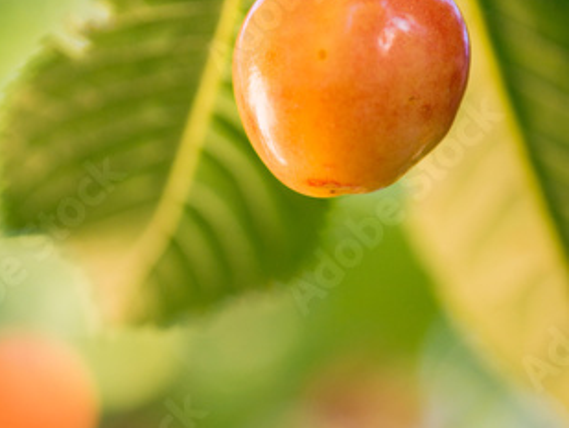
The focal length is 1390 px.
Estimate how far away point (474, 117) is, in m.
0.164
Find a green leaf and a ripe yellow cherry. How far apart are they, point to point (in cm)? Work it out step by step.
Green leaf: at (135, 148), depth ≈ 17.2 cm
Ripe yellow cherry: at (350, 78), depth ≈ 12.2 cm
Difference across the image ≈ 2.3 cm
Depth difference = 17.2 − 12.2 = 5.0 cm
Distance = √(difference across the image² + depth difference²) = √(2.3² + 5.0²) = 5.5 cm
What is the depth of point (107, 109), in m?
0.171
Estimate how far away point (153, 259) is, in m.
0.174
